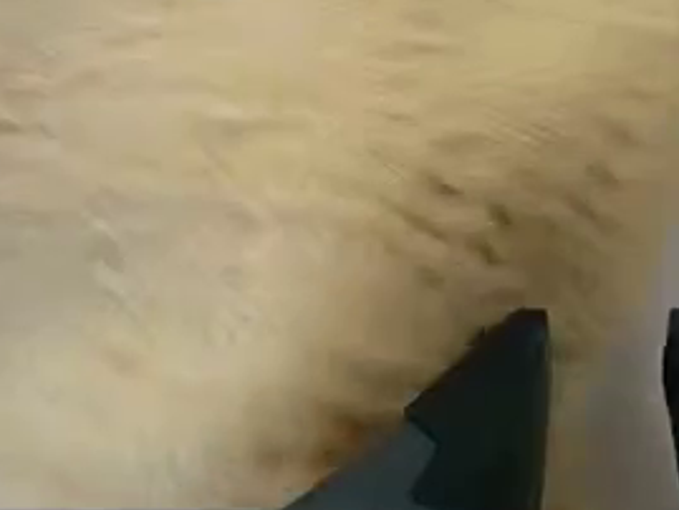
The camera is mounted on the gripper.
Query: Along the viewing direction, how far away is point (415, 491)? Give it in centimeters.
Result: The depth is 6.2 centimeters.
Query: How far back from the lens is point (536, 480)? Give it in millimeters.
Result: 87 millimeters, roughly.
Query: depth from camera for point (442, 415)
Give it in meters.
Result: Estimated at 0.075 meters.
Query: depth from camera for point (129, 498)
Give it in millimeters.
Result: I'd say 122 millimeters.
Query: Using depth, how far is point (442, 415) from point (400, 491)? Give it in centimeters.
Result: The distance is about 1.3 centimeters.
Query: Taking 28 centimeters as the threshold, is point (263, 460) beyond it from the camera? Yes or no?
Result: no
